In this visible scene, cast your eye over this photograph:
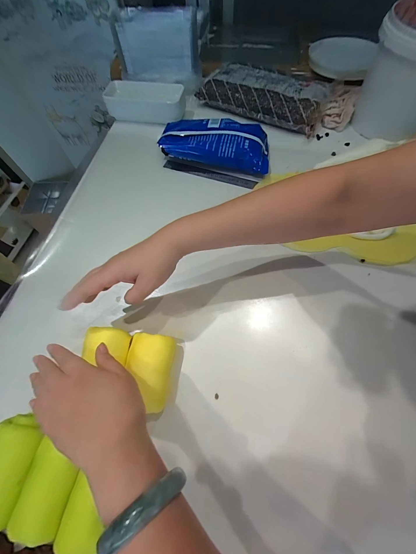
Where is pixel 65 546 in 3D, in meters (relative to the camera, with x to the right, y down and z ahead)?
(-0.150, 0.283, 0.244)

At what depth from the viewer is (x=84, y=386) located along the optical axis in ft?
0.744

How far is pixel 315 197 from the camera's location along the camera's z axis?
272 millimetres

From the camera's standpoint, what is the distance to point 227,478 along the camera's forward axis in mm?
297

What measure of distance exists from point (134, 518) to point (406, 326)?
17.00 inches

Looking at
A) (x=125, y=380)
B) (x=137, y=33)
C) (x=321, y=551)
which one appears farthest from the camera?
(x=137, y=33)

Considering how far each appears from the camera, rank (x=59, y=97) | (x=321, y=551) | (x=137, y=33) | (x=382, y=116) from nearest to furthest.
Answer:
(x=321, y=551)
(x=382, y=116)
(x=137, y=33)
(x=59, y=97)

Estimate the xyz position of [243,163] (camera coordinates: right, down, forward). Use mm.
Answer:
(78, -248, 505)

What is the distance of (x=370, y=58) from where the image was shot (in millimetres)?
711

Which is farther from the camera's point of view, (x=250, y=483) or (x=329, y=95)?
(x=329, y=95)

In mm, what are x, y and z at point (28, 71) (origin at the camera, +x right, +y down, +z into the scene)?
(-763, -874, 985)

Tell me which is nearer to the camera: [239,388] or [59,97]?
[239,388]

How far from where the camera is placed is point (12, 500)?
10.30 inches

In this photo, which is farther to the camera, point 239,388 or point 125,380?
point 239,388

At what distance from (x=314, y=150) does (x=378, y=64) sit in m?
0.172

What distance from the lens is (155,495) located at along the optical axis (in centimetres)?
16.2

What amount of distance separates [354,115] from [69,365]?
0.775 m

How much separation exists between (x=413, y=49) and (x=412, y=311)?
1.498 feet

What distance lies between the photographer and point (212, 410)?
1.081ft

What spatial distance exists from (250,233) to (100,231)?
0.435 metres

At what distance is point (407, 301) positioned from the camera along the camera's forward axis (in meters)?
0.382

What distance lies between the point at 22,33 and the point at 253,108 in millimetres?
993

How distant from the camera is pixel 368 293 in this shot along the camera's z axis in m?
0.393
